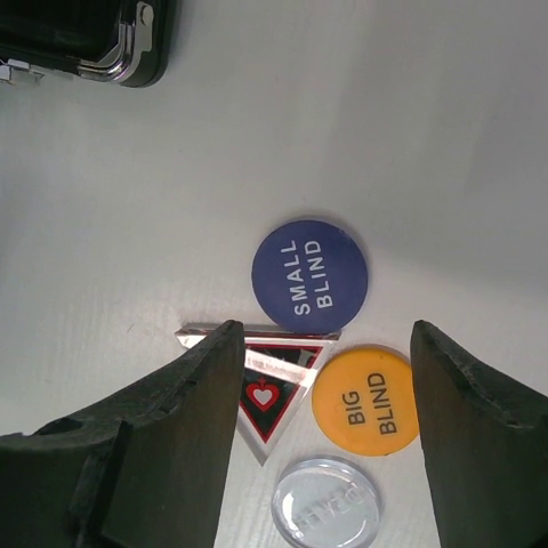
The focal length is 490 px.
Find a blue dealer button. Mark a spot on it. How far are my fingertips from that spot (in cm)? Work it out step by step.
Where the fingertips would meet: at (327, 330), depth ≈ 14.9 cm
Blue dealer button: at (309, 271), depth ≈ 19.8 cm
Forward = object depth − fingertip depth = 19.8 − 14.9 = 4.9 cm
Right of the fingertips ≈ -0.8 cm
Down from the fingertips ≈ -1.8 cm
Straight-line distance = √(forward² + right² + down²) = √(4.9² + (-0.8)² + (-1.8)²) = 5.3 cm
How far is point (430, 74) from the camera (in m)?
0.18
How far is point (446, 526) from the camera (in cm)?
10.5
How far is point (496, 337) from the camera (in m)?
0.20
